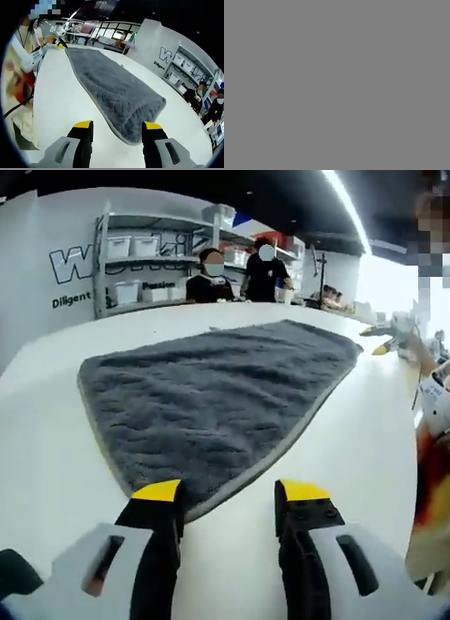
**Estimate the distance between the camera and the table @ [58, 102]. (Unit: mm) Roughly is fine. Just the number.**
122

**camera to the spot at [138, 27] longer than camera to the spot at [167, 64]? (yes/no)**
Yes.

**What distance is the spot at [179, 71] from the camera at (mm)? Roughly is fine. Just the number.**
1720

